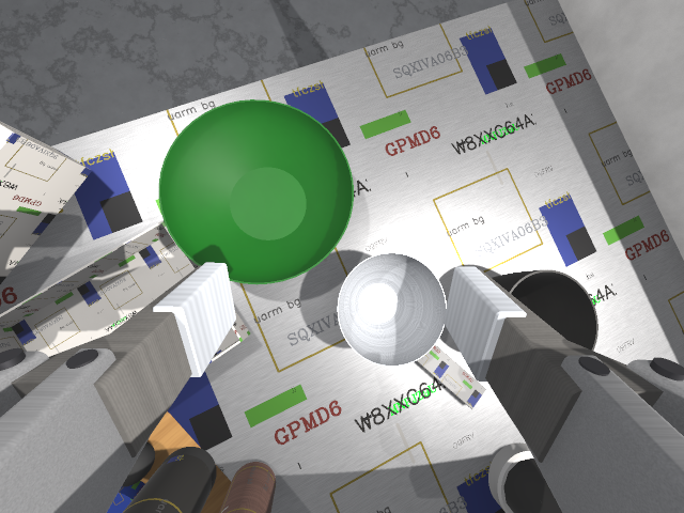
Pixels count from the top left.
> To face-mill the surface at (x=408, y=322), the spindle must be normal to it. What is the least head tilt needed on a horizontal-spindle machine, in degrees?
Approximately 39 degrees
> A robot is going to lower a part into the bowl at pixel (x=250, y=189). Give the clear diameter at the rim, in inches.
Approximately 8.2 inches
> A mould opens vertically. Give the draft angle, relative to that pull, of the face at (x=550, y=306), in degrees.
Approximately 7 degrees
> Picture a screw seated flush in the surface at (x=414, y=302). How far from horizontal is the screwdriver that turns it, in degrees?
Approximately 39 degrees
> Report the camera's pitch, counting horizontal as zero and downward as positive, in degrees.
Approximately 82 degrees
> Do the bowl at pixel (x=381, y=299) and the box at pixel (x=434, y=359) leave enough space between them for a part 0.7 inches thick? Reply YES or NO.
YES
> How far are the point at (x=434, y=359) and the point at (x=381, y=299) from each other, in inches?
Approximately 4.2 inches
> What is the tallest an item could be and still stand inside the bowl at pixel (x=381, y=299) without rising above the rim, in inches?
Approximately 2.5 inches
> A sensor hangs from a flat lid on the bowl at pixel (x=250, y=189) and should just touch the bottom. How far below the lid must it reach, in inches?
Approximately 2.1 inches
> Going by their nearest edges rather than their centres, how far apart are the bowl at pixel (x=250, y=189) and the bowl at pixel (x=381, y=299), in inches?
Approximately 1.2 inches
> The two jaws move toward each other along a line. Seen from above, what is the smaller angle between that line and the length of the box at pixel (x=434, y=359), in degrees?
Approximately 40 degrees
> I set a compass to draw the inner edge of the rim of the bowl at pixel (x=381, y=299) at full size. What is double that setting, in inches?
Approximately 4.9 inches
